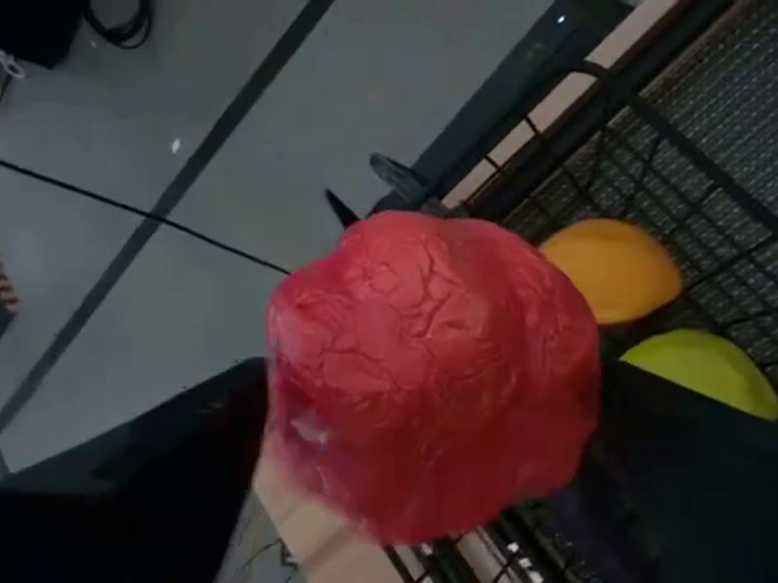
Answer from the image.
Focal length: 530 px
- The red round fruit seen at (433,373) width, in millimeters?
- About 68 millimeters, judging by the image.
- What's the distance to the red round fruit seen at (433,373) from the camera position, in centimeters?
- It's about 9.5 centimeters away.
